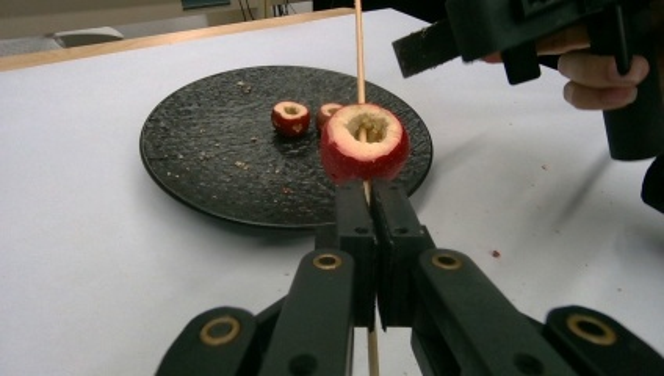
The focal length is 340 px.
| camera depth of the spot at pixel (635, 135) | 17 centimeters |
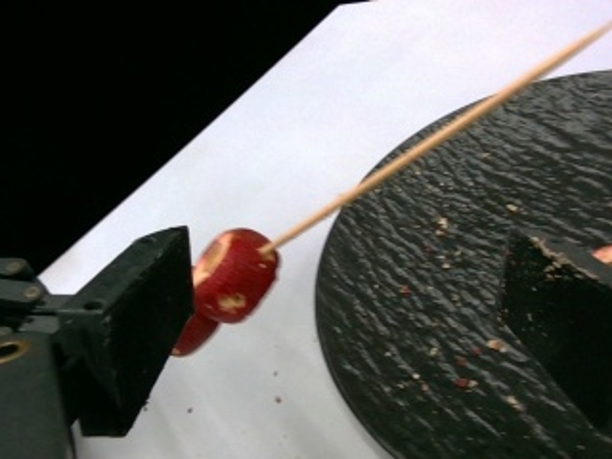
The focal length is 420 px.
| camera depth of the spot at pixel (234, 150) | 41 centimeters |
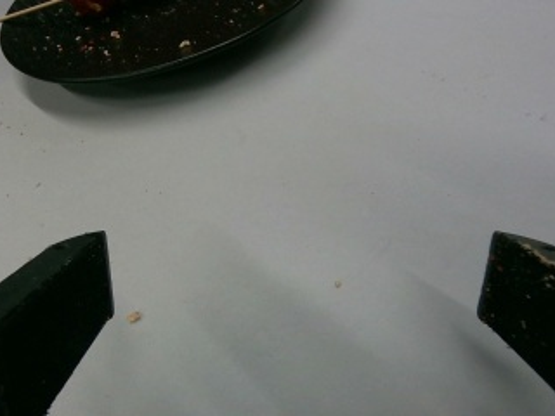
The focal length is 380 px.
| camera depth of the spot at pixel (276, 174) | 15 centimeters |
